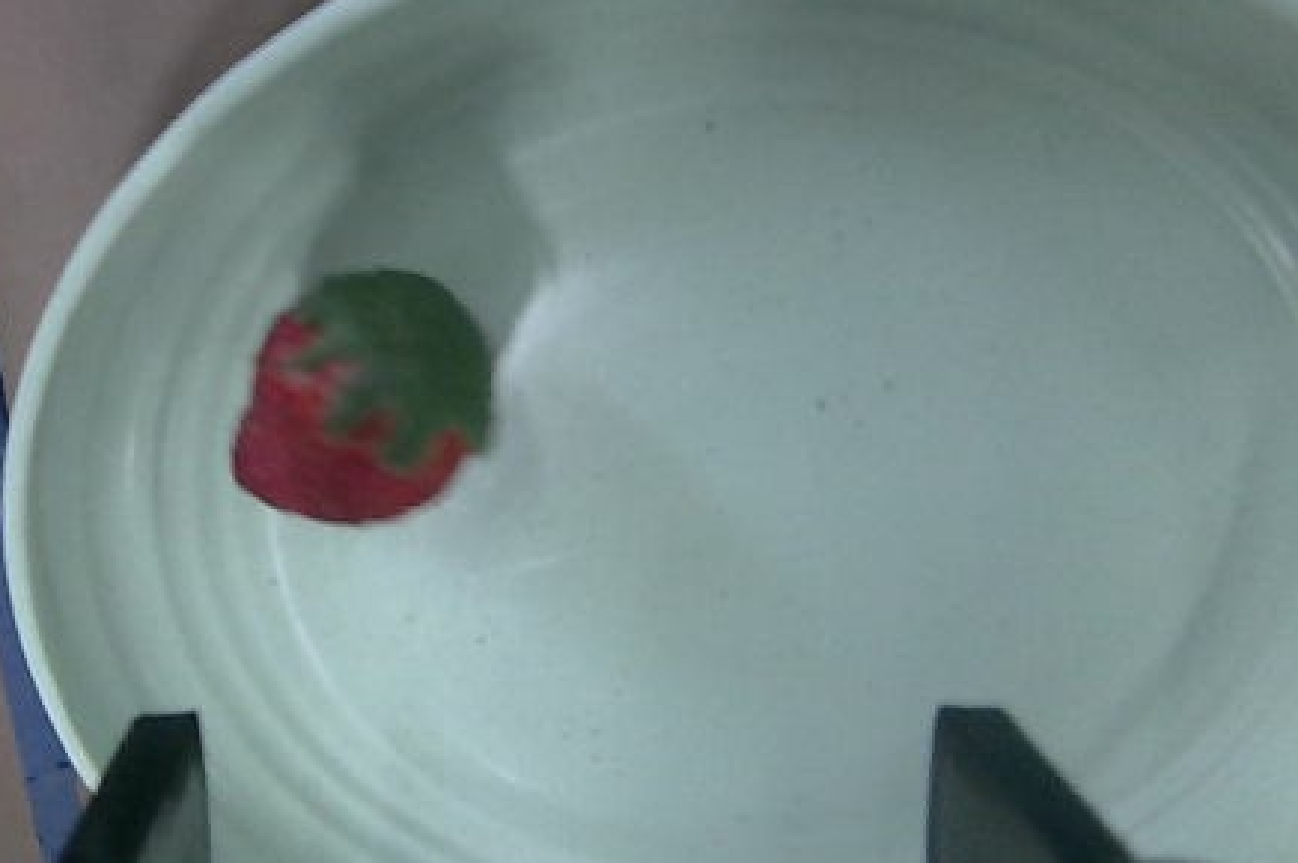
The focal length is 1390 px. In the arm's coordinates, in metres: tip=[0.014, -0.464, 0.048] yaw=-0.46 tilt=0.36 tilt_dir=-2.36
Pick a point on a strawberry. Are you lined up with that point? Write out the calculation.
Strawberry: at (367, 406)
Going straight down, the gripper lands at: (590, 529)
Gap right in the image: about -0.027 m
Gap up in the image: about 0.029 m
Image right, in the arm's axes = (cos(yaw), sin(yaw)) = (cos(-0.46), sin(-0.46)) = (0.896, -0.444)
Image up, in the arm's axes = (-sin(yaw), cos(yaw)) = (0.444, 0.896)
Move = gap right * image right + gap up * image up = -0.027 * (0.896, -0.444) + 0.029 * (0.444, 0.896) = (-0.011, 0.038) m
Goal = tip + move = (0.014, -0.464) + (-0.011, 0.038) = (0.003, -0.426) m
Length of the move = sqrt((-0.011)^2 + 0.038^2) = 0.040 m
Lined up (within 0.02 m)? 0.040 >= 0.02, so no
